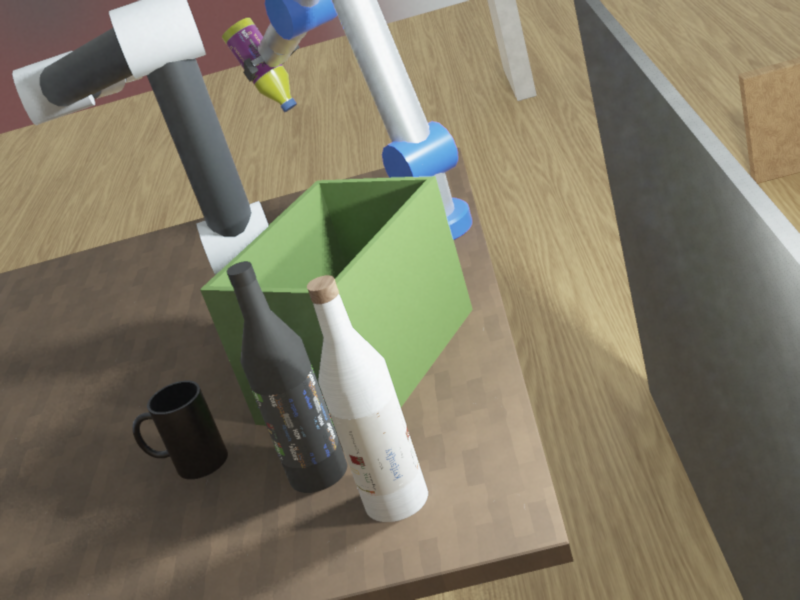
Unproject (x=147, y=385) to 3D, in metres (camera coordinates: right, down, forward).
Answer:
(-0.387, 0.131, 1.706)

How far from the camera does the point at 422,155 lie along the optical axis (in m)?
1.781

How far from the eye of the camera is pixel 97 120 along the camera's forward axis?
562.6 centimetres

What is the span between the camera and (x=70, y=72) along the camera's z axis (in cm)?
165.0

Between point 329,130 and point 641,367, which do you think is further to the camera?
point 329,130

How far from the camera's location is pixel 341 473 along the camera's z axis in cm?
137.4

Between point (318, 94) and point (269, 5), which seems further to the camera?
point (318, 94)

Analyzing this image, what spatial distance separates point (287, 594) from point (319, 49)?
15.473 feet

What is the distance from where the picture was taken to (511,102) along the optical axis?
4287 mm

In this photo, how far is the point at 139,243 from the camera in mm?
2206

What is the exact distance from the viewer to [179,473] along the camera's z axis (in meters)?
1.466

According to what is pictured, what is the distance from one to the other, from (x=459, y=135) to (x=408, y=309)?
273.8cm

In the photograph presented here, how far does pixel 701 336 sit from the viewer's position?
166.1 cm

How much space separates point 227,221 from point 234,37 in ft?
2.072

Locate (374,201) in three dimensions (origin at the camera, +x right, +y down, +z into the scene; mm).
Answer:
(-37, -141, 1599)

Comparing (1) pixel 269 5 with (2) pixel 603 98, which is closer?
(1) pixel 269 5

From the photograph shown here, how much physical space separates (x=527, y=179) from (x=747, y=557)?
204.6 centimetres

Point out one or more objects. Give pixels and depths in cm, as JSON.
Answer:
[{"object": "mug", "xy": [184, 430], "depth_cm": 142.0}]
